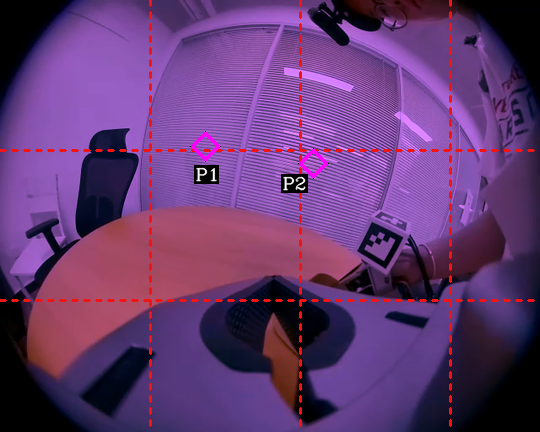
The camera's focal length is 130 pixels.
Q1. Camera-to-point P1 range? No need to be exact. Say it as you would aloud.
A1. seventy-two centimetres

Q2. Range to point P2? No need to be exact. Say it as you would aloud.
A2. seventy centimetres

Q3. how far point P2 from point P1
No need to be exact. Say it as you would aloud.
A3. sixty-nine centimetres

